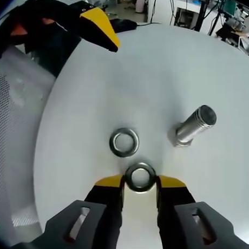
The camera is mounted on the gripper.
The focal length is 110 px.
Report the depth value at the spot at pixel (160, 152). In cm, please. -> Maybe 12.8 centimeters.
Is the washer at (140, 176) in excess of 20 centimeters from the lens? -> No
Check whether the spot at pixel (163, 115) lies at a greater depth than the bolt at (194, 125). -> Yes
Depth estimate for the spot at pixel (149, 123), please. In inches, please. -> The depth is 5.6 inches.
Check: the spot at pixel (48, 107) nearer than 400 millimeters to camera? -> Yes
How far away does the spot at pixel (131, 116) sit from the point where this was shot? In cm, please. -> Roughly 14.8 centimeters from the viewpoint.
